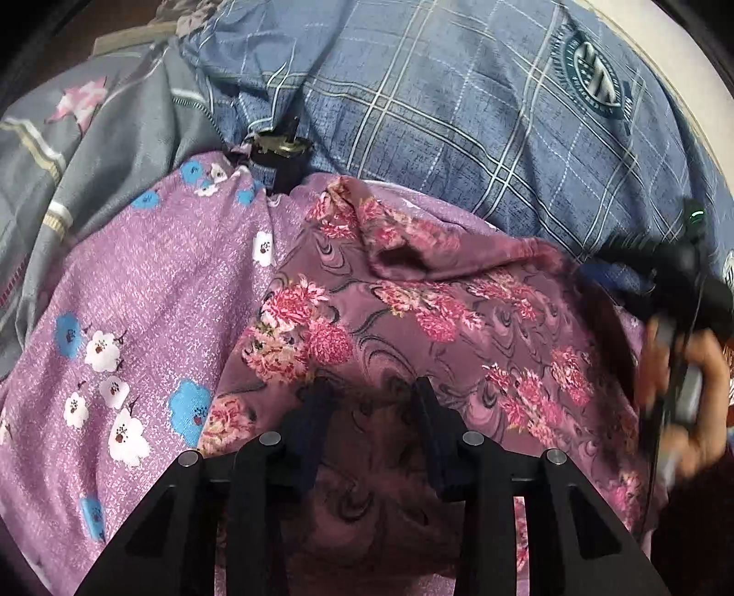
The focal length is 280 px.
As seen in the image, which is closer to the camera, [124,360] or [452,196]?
[124,360]

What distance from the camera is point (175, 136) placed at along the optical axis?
0.573 ft

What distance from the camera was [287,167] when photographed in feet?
0.75

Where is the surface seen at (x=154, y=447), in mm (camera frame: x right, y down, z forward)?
(-86, 54, 82)

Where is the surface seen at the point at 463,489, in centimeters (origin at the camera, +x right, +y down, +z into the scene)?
(2.6, 4.8, 6.5)

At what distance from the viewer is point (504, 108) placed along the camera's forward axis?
200mm

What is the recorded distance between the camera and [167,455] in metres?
0.08

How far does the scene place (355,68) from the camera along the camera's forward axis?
199 millimetres

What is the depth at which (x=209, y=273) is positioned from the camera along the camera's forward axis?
13.7 cm

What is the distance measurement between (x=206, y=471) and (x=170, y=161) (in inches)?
9.12

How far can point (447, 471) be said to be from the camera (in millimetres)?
69

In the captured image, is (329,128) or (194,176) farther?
(329,128)

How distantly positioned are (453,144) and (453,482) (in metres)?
0.26

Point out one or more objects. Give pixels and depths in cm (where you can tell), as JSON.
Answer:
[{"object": "pink flower", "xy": [82, 100]}, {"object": "blue checked bedcover", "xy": [458, 101], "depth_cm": 20.4}]

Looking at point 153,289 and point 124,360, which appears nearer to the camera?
point 124,360

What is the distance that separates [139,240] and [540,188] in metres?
0.33

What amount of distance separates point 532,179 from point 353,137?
17.9cm

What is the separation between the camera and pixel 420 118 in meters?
0.22
